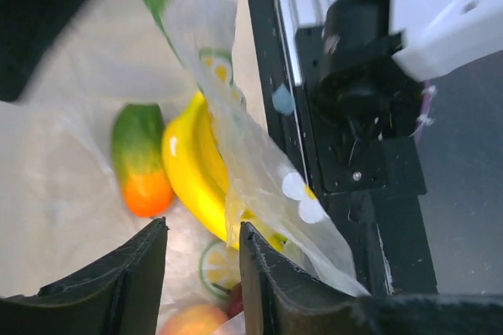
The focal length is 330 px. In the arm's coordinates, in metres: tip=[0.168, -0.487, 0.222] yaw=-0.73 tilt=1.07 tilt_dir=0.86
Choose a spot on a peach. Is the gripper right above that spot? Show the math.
Peach: pixel (192, 325)
Where the gripper would land: (216, 239)
Error right in the image ≈ -0.019 m
Error up in the image ≈ -0.076 m
Image right, in the arm's axes = (cos(yaw), sin(yaw)) = (cos(-0.73), sin(-0.73)) = (0.745, -0.667)
Image up, in the arm's axes = (-sin(yaw), cos(yaw)) = (0.667, 0.745)
Move = error right × image right + error up × image up = -0.019 × (0.745, -0.667) + (-0.076) × (0.667, 0.745) = (-0.065, -0.044) m
Goal = tip + move = (0.168, -0.487) + (-0.065, -0.044) = (0.103, -0.531) m
Length of the move = √((-0.065)² + (-0.044)²) = 0.078 m
Lined up (within 0.02 m)? 0.078 ≥ 0.02, so no
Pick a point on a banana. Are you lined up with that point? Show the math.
Banana: pixel (192, 159)
Where the gripper would land: (216, 239)
Error right in the image ≈ -0.019 m
Error up in the image ≈ 0.066 m
Image right, in the arm's axes = (cos(yaw), sin(yaw)) = (cos(-0.73), sin(-0.73)) = (0.745, -0.667)
Image up, in the arm's axes = (-sin(yaw), cos(yaw)) = (0.667, 0.745)
Move = error right × image right + error up × image up = -0.019 × (0.745, -0.667) + 0.066 × (0.667, 0.745) = (0.030, 0.062) m
Goal = tip + move = (0.168, -0.487) + (0.030, 0.062) = (0.198, -0.425) m
Length of the move = √(0.030² + 0.062²) = 0.069 m
Lined up (within 0.02 m)? 0.069 ≥ 0.02, so no
